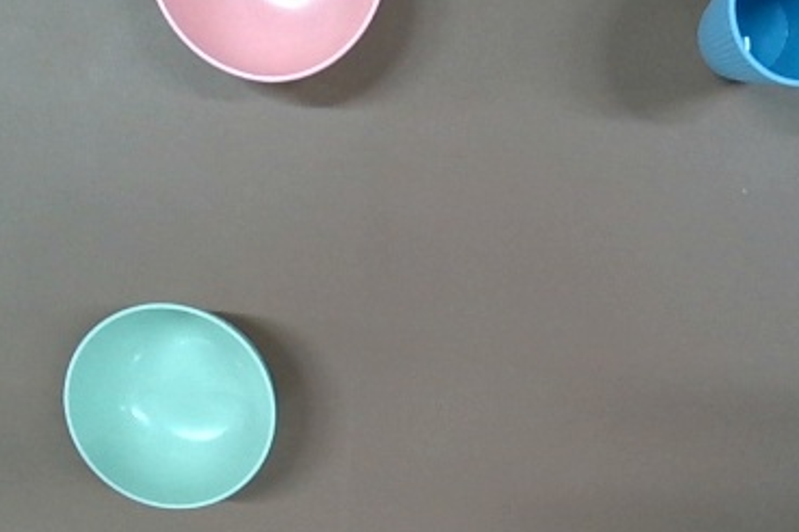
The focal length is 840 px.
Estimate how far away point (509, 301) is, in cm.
55.7
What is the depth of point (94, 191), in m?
0.55
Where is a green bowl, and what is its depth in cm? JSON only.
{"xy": [165, 390], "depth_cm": 57.3}
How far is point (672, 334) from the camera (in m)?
0.56
